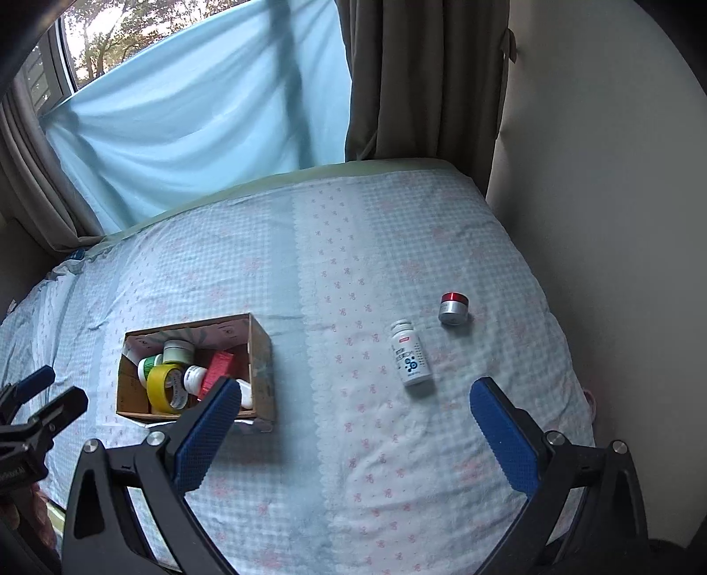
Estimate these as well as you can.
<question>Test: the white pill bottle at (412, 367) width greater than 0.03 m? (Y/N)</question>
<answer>Y</answer>
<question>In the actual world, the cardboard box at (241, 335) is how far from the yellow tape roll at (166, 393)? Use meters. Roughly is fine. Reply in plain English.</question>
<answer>That's roughly 0.18 m.</answer>
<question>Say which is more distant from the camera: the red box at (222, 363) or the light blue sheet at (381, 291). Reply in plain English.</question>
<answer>The light blue sheet lies farther out.</answer>
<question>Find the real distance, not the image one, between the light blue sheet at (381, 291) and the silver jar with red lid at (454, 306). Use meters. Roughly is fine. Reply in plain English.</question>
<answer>They're about 0.14 m apart.</answer>
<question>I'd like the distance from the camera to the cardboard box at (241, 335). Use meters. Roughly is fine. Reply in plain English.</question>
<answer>Close to 0.44 m.</answer>
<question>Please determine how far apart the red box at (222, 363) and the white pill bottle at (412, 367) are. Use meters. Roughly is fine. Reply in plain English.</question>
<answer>About 0.31 m.</answer>
